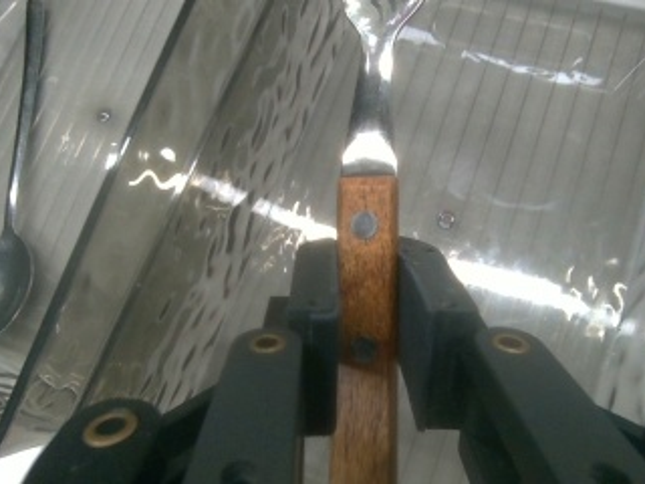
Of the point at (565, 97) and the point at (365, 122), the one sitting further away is the point at (565, 97).
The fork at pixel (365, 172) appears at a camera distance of 9.1 cm.
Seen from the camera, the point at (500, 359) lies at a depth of 6.5 cm.
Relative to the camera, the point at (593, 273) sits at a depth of 17.3 cm.
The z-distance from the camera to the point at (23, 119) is 22.8 cm.
